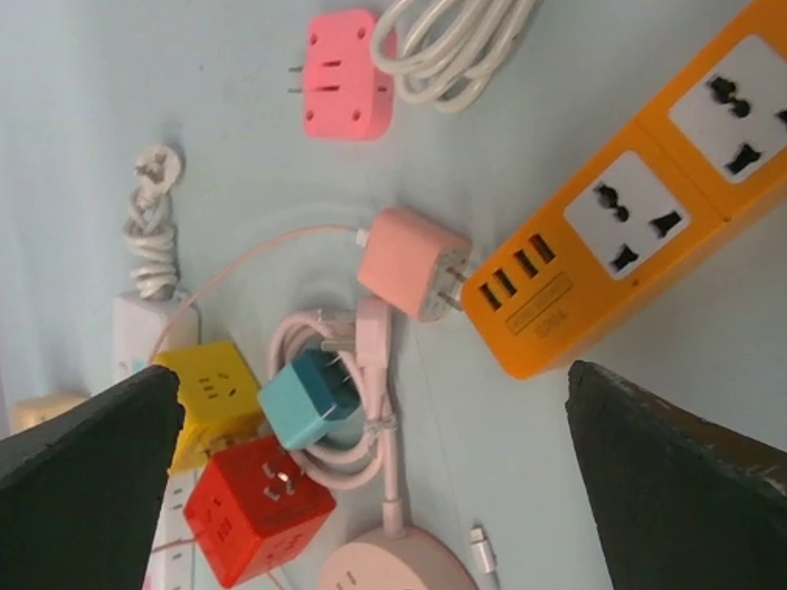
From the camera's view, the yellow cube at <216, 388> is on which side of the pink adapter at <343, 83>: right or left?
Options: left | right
left
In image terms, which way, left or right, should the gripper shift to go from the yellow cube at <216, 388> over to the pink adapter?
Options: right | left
right
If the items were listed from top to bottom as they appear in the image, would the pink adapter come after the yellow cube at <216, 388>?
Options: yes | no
no
